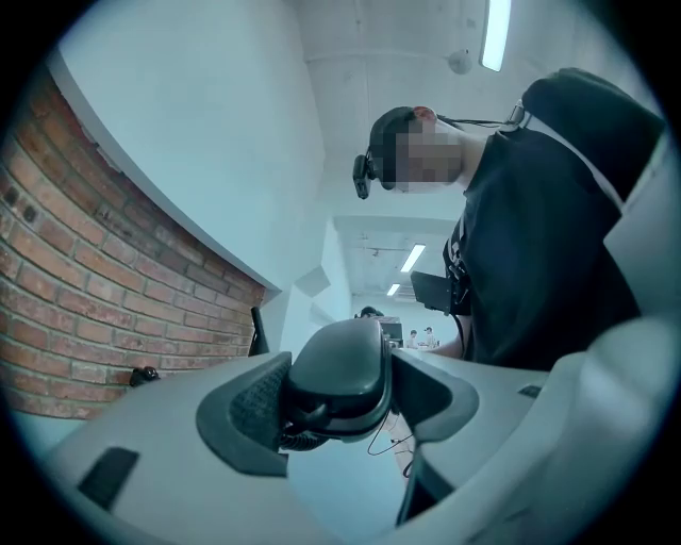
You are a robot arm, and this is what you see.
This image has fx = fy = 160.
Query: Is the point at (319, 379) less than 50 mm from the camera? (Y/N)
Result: N
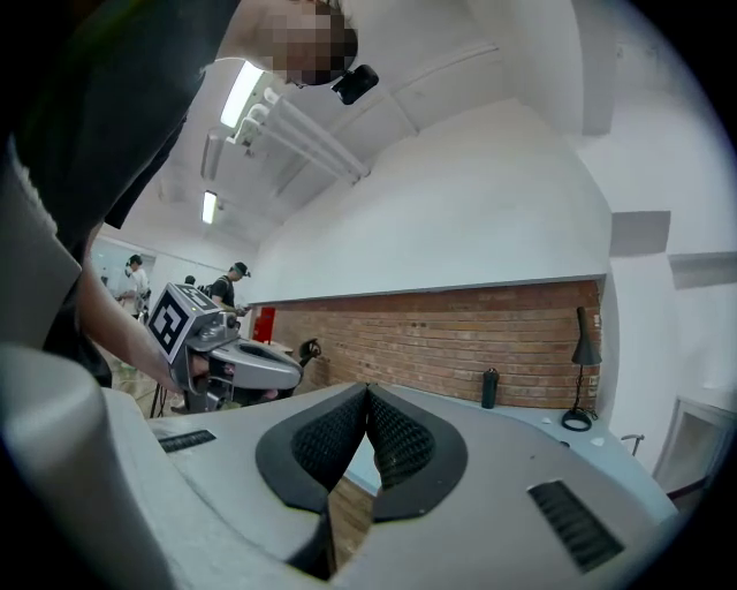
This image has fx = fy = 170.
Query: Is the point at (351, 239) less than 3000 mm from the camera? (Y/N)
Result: Y
